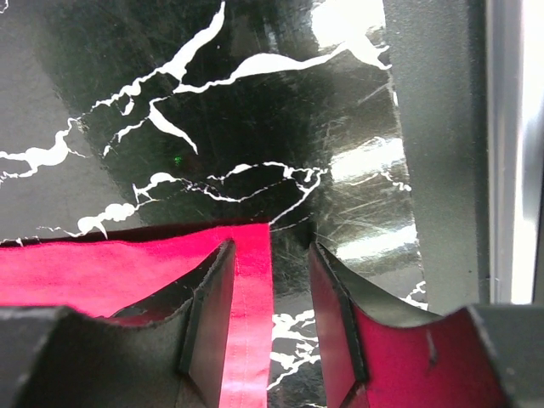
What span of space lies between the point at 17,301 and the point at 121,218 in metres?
0.078

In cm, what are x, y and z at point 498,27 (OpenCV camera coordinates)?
(7.5, -6.1, 11.1)

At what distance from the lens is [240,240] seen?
0.486 feet

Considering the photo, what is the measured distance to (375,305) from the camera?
0.081m

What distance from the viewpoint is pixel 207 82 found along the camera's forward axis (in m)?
0.117

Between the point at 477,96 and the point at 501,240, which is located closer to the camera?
the point at 477,96

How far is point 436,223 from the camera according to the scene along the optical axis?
0.152 meters

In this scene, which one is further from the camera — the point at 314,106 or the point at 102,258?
the point at 102,258

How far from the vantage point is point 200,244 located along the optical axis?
0.149m

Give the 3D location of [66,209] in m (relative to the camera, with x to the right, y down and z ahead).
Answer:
(-0.090, 0.001, 0.142)

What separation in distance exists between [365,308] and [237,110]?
82 mm

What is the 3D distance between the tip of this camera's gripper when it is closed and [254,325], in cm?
5.3

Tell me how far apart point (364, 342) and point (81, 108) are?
122mm

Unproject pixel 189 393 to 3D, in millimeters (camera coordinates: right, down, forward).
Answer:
(-20, 42, 75)

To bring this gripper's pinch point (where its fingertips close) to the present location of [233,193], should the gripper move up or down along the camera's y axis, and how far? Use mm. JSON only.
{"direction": "up", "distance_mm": 25}

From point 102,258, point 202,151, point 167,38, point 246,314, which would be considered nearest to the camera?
point 167,38

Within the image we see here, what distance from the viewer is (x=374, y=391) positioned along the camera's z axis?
0.210 feet

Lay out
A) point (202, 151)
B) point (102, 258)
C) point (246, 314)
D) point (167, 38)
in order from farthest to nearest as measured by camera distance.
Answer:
point (246, 314), point (102, 258), point (202, 151), point (167, 38)

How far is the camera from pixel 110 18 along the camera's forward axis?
10.6 centimetres

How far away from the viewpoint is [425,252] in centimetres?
16.1

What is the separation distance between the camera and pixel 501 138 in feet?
0.431

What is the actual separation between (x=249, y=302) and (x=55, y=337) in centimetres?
13.9

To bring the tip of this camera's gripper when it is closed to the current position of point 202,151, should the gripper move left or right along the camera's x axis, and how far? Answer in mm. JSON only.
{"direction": "left", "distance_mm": 27}

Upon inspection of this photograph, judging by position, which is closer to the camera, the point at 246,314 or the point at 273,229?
the point at 273,229

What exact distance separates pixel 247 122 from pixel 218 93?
0.048 ft

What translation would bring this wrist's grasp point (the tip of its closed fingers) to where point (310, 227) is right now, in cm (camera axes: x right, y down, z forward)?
(1.8, -1.1, 0.1)

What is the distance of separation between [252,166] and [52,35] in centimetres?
8.0
